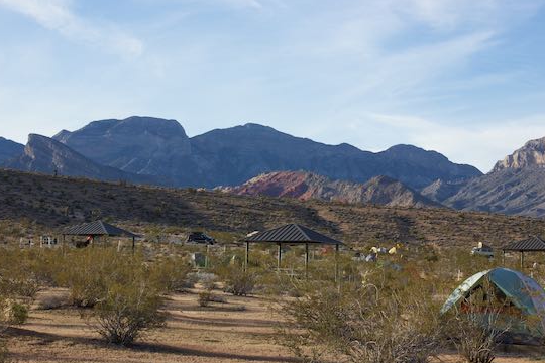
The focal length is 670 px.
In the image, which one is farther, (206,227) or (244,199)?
(244,199)

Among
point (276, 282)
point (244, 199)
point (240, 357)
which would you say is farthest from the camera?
point (244, 199)

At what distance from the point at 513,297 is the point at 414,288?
9.29ft

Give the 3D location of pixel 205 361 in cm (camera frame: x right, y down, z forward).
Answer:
(-116, 312, 1167)

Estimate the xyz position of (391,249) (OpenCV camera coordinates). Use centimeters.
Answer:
(810, 465, 4558)

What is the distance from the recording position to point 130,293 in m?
12.3

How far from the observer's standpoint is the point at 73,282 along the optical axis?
671 inches

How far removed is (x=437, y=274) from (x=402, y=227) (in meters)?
47.8

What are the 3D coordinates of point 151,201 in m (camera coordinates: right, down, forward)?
(-11.74, 1.92, 65.30)

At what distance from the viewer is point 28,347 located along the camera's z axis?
39.6 ft

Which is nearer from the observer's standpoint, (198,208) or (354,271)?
(354,271)

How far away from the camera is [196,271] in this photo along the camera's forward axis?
30.7 m

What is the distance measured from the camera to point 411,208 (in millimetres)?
78471

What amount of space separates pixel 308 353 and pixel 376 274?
2.22 metres

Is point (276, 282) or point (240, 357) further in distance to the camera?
point (276, 282)

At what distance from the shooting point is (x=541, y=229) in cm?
6504

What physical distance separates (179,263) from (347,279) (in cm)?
1289

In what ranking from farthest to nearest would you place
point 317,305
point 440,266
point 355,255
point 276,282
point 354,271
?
point 355,255 → point 440,266 → point 276,282 → point 354,271 → point 317,305

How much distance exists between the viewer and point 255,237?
91.2 ft

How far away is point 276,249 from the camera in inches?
2004

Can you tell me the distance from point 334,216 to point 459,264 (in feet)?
143

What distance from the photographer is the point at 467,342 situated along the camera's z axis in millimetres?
11378

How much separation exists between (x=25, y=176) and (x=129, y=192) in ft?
32.4
